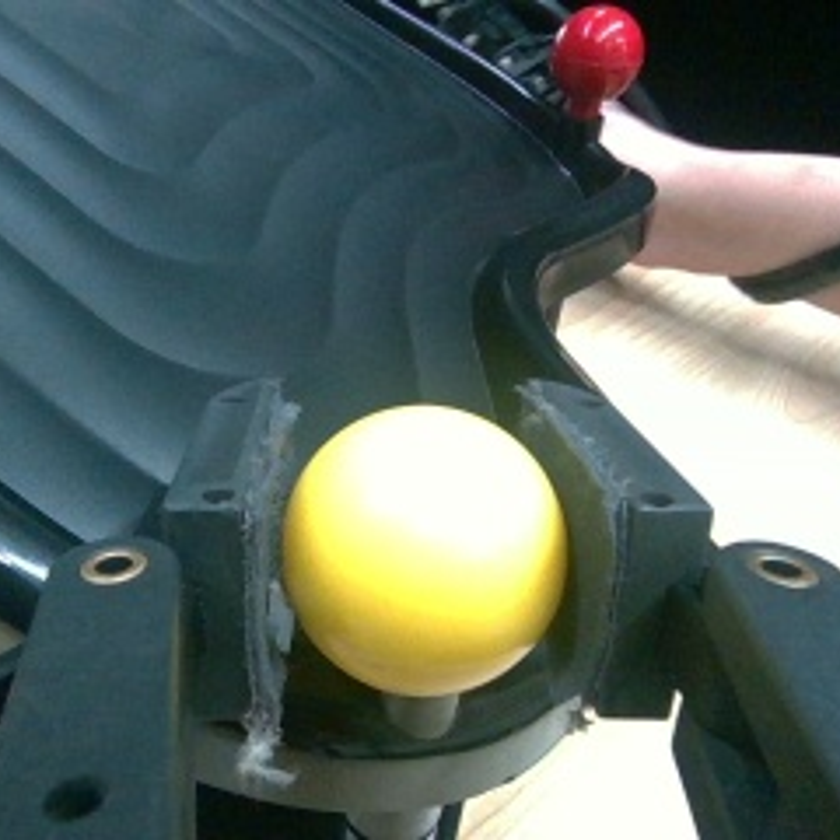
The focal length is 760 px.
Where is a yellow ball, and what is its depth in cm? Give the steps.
Pixel: (421, 572)
Endpoints: (425, 407), (425, 694)
Apparent size = 694 − 407 = 287 px
Real size ≈ 3.3 cm
Distance = focal length × real size / apparent size = 760 × 3.3 / 287 = 8.7 cm
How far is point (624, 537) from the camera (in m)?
0.074
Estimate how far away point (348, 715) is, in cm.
9.3
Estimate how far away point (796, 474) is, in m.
0.307
